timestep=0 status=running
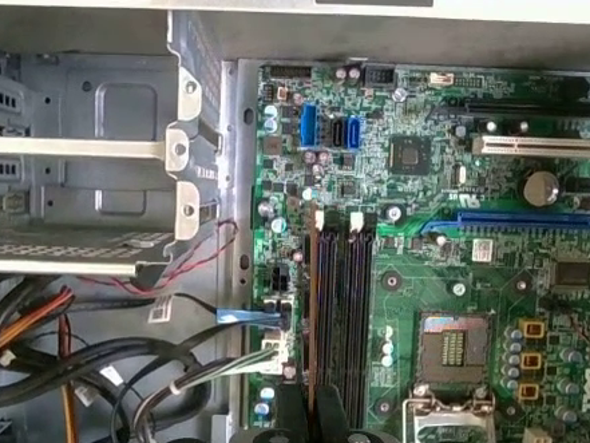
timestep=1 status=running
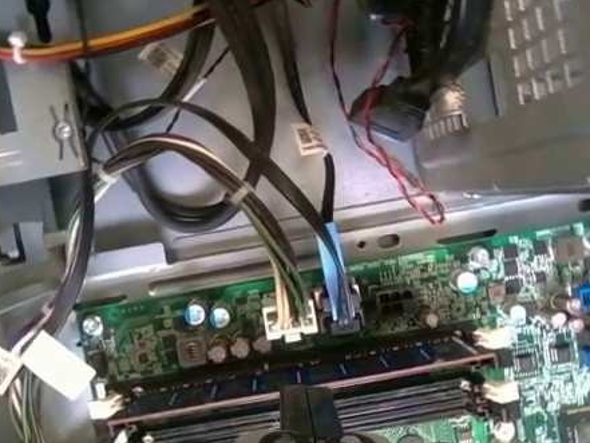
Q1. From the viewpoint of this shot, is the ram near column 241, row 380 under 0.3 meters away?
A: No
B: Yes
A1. B

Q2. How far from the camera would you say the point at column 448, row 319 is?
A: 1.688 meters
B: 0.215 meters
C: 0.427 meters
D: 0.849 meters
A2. B

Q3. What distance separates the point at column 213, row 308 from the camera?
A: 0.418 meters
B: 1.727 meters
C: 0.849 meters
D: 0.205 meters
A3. D

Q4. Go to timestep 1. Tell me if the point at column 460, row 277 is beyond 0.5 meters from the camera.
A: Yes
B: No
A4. B

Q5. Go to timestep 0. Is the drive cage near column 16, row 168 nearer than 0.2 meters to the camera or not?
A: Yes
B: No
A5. B

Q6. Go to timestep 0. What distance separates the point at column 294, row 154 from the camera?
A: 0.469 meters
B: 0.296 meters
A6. B

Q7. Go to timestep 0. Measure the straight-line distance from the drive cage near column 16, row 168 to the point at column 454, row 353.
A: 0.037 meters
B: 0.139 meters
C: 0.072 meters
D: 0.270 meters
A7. D

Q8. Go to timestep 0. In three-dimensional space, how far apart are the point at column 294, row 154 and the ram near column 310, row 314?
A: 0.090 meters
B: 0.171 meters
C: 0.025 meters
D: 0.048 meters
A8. A

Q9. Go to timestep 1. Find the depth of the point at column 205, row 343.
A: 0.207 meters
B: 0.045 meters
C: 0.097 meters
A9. A

